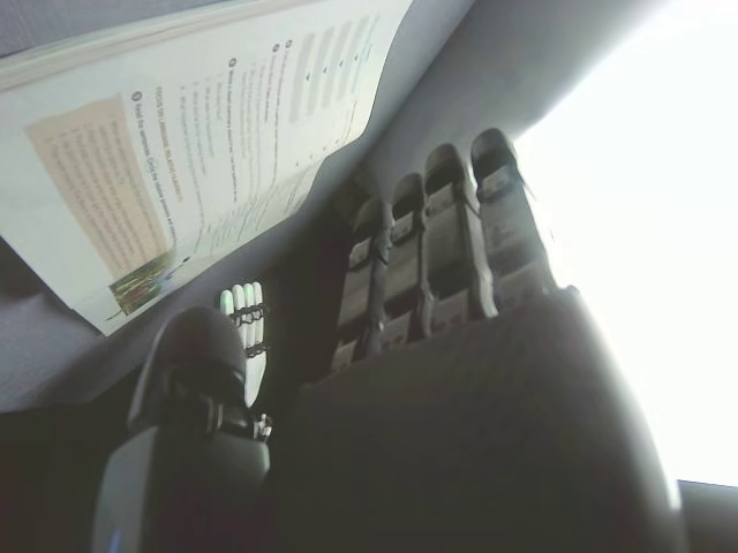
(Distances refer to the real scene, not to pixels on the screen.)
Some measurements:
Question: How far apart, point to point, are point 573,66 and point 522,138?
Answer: Close to 0.09 meters.

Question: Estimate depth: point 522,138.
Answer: Looks like 0.46 meters.

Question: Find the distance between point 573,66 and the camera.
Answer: Depth: 0.38 meters.

